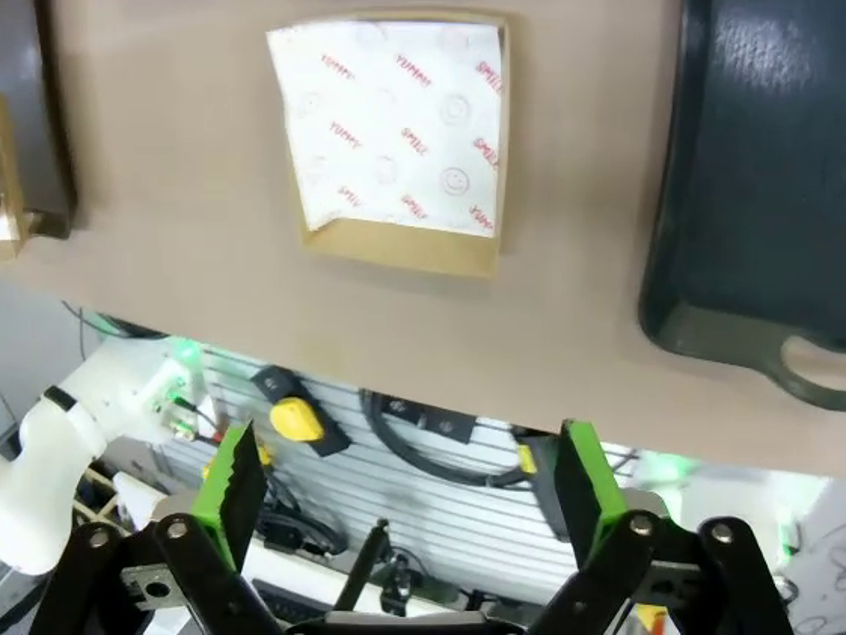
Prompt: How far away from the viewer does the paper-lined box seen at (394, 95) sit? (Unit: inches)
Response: 12.0in

